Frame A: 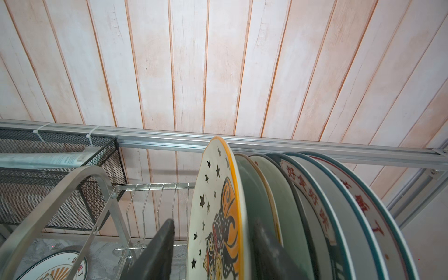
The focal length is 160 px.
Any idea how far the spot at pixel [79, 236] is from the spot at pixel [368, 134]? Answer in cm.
About 88.8 cm.
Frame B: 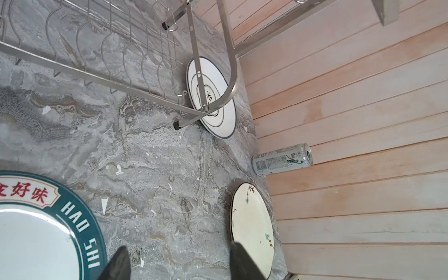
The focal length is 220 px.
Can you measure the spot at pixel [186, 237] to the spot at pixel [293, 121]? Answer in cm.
About 53.7 cm.
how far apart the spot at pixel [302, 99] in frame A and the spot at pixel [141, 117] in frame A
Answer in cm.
About 36.5 cm.
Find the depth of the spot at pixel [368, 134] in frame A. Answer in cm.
About 36.8 cm.
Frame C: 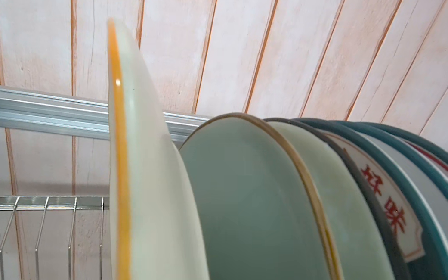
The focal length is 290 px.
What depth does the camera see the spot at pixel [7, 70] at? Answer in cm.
About 29.4 cm.
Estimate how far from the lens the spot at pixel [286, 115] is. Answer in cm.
About 39.7 cm.
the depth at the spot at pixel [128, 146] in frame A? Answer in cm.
About 34.9 cm.
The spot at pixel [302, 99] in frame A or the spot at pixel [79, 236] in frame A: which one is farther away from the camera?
The spot at pixel [79, 236] in frame A.
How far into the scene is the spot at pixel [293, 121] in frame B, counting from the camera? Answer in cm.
About 78.7 cm.
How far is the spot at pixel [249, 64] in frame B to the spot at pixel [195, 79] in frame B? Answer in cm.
About 40.6 cm.
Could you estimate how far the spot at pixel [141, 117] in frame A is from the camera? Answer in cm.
About 36.7 cm.
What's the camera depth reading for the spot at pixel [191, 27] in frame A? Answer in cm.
About 28.9 cm.
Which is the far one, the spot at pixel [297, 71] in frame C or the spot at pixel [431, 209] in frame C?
The spot at pixel [297, 71] in frame C.
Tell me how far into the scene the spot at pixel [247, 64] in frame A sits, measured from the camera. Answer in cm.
About 31.3 cm.
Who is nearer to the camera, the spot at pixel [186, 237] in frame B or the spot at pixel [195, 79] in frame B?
The spot at pixel [186, 237] in frame B.
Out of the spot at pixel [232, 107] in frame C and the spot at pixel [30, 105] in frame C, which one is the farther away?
The spot at pixel [232, 107] in frame C.
